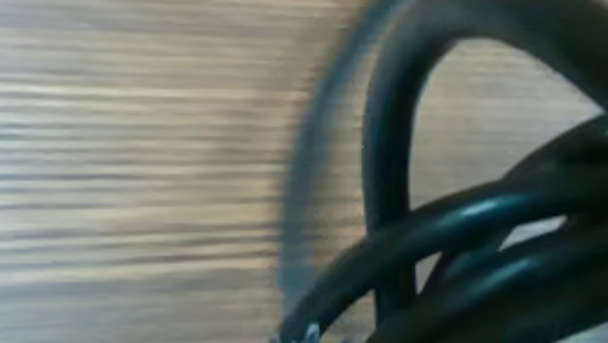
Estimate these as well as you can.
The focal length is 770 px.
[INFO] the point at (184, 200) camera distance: 169 mm.
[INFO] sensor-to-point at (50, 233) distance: 163 mm.
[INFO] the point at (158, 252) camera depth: 167 mm.
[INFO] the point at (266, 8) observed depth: 175 mm.
